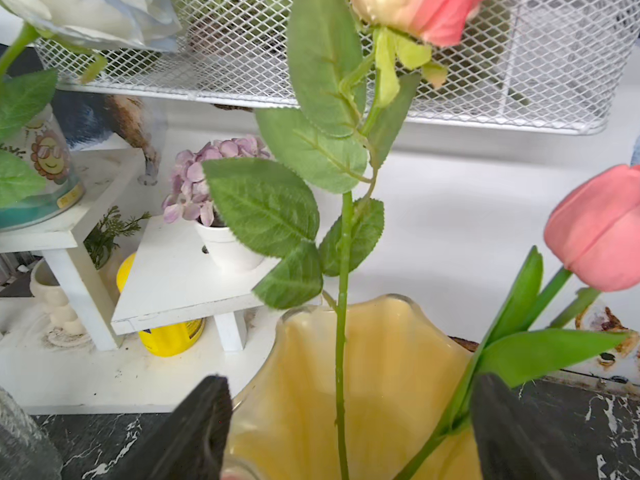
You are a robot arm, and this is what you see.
Is the creamy-yellow vase located on the left relative to the gripper in this image? Return a boolean.
False
In the approach direction, what's the distance between the fingertips and the creamy-yellow vase in metres?
0.095
With 0.02 m more along my pointing direction, would I still be short of the pink tulip bud? Return a boolean.
True
In the eye-in-hand camera, how far vertically is the pink tulip bud from the gripper's approach line in metres? Positive means up.
+0.023
Before grasping the pink tulip bud, should you move the gripper right? Return a boolean.
True
